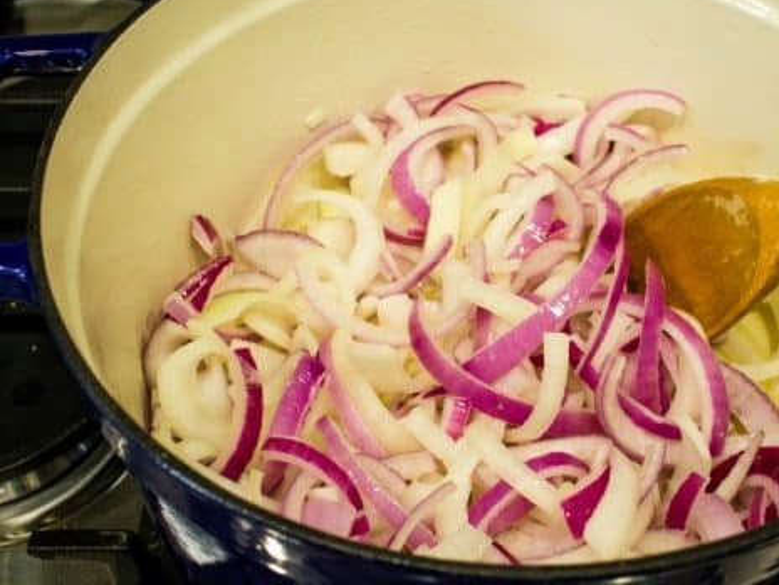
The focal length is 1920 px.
Operator: Please report the distance between the lens and the red onion slice at <486, 390>. Answer in centimeters. Digits only.
Robot: 48.7
Operator: Please report the distance between the lens and point <593, 298>. Answer in centimeters. Digits only.
Robot: 51.4
Operator: Please report the distance between the lens and point <677, 123>. Answer in centimeters. Digits only.
Robot: 56.6
Operator: Please report the distance between the lens and point <98, 237>. Answer in centimeters. Digits only.
Robot: 48.7
Operator: Please report the distance between the lens and point <392, 31>. Answer in centimeters. Digits only.
Robot: 55.2
